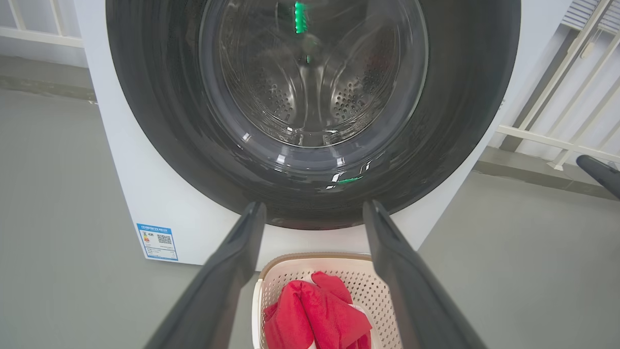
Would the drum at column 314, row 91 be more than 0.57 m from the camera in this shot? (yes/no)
No

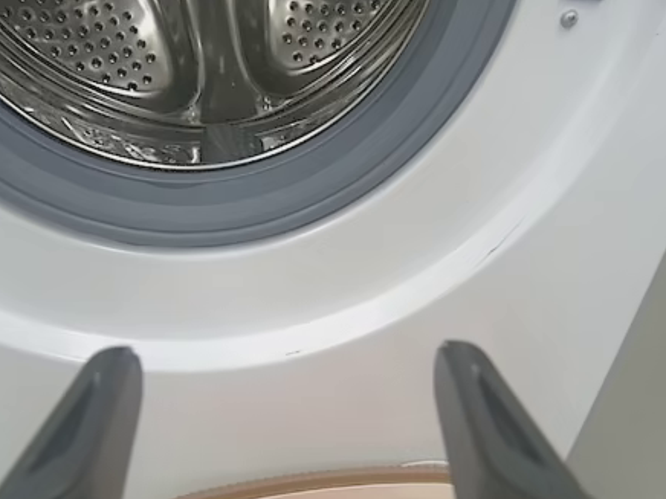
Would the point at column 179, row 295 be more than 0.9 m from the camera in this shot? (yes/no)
No

